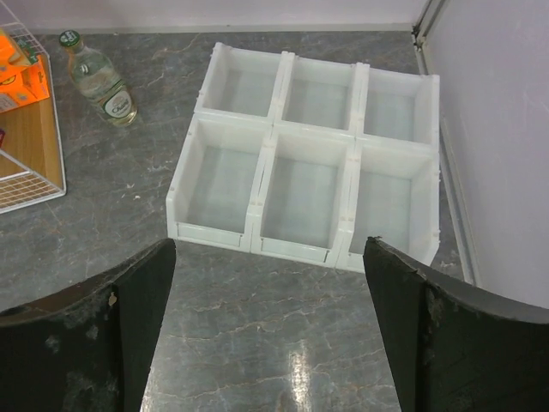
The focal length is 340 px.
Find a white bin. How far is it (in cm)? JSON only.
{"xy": [214, 188], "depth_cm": 53.7}
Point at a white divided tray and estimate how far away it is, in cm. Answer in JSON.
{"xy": [310, 158], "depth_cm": 53.6}
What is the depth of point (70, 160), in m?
0.556
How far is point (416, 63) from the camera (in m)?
0.633
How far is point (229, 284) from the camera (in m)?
0.487
